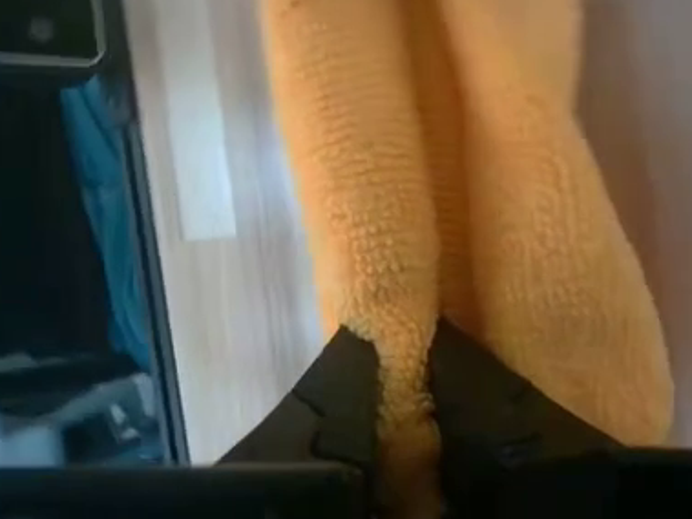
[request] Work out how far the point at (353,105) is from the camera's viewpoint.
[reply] 0.104 m
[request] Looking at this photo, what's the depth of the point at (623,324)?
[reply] 0.097 m
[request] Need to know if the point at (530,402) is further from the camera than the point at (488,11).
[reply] nope
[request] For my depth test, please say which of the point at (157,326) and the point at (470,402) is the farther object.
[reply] the point at (157,326)
